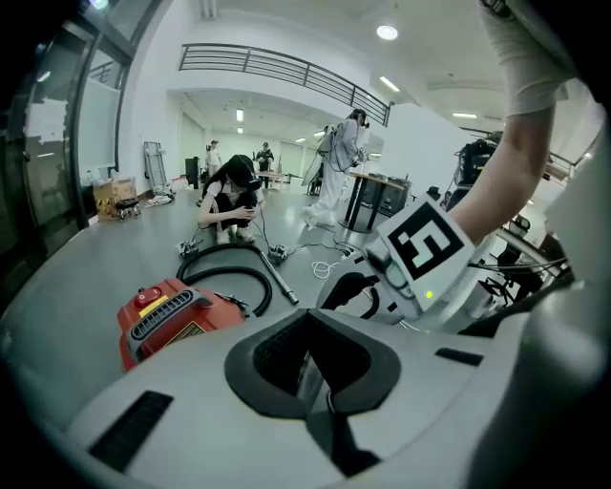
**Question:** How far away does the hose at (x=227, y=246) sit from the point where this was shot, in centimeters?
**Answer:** I'd say 106.6 cm.

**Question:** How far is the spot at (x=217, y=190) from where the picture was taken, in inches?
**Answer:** Estimated at 34.0 in.

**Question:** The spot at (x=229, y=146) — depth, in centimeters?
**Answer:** Close to 599.2 cm.

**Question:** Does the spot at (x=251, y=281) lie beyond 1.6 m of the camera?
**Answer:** no

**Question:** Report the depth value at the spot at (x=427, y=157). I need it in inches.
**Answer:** It's 114.0 in away.

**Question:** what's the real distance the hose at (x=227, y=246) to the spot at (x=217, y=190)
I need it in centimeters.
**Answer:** About 44.1 cm, straight-line.

